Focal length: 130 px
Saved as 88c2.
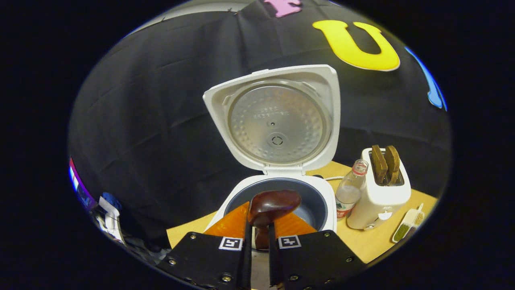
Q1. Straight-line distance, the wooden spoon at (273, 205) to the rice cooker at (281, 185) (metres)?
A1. approx. 0.187 metres

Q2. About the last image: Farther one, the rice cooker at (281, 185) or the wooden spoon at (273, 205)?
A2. the rice cooker

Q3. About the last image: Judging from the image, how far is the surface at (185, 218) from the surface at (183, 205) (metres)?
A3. approx. 0.144 metres

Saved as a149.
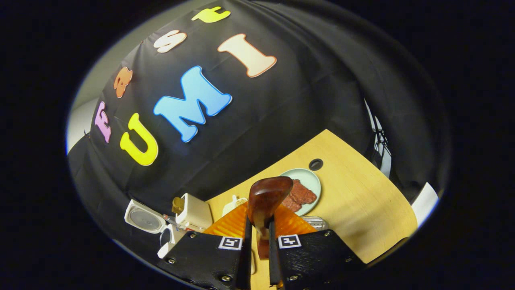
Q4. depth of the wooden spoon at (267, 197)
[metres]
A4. approx. 0.079 metres

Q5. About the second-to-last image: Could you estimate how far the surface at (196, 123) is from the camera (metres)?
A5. approx. 0.625 metres

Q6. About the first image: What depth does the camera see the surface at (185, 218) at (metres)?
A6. approx. 0.652 metres

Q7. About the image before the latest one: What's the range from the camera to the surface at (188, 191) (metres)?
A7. approx. 0.644 metres

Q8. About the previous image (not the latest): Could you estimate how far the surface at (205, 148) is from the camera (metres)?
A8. approx. 0.672 metres

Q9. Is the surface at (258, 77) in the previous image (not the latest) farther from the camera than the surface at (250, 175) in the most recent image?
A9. no

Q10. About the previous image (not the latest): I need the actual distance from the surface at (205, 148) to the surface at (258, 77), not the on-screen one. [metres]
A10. approx. 0.605 metres

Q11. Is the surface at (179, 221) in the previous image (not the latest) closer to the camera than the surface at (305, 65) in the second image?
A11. no

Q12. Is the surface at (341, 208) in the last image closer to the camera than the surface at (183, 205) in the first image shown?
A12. yes

